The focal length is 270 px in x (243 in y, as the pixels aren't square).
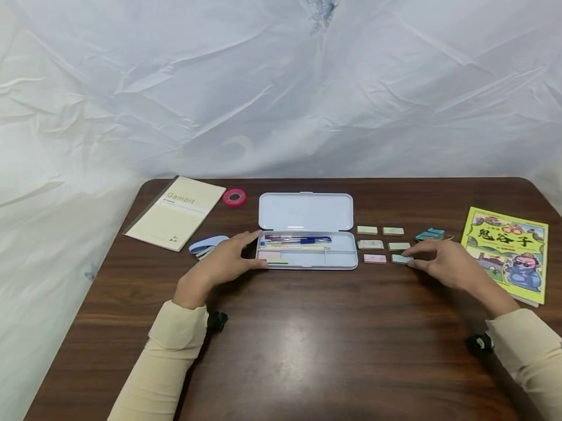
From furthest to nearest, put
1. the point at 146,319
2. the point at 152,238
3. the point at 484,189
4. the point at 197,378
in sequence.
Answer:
the point at 484,189 → the point at 152,238 → the point at 146,319 → the point at 197,378

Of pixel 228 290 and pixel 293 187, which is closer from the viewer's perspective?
pixel 228 290

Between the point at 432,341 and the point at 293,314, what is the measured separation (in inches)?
9.13

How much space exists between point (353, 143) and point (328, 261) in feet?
0.928

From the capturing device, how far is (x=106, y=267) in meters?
0.562

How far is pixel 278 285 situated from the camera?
51.2 cm

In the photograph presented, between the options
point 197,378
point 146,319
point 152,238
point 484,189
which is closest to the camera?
point 197,378

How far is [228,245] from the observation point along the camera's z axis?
47.3 centimetres

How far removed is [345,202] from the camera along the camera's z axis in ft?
1.901

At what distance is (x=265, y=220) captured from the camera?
0.581 meters

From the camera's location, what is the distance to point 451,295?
0.474 meters

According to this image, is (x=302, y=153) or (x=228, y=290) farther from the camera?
(x=302, y=153)

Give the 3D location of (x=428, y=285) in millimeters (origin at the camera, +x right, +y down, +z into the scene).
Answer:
(272, 154, 492)

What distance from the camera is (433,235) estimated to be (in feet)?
1.817

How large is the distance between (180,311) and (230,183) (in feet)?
1.333

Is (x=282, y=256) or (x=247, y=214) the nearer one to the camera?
(x=282, y=256)

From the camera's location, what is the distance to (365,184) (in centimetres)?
69.3

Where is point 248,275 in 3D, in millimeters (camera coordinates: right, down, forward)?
(-64, 141, 531)

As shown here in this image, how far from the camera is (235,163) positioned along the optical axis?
2.248ft

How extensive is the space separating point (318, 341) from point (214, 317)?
17.9cm

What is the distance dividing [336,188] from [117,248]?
0.520 meters

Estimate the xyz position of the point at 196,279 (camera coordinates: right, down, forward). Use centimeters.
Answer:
(-12.8, 11.6, 41.7)

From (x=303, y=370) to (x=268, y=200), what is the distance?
34.8cm
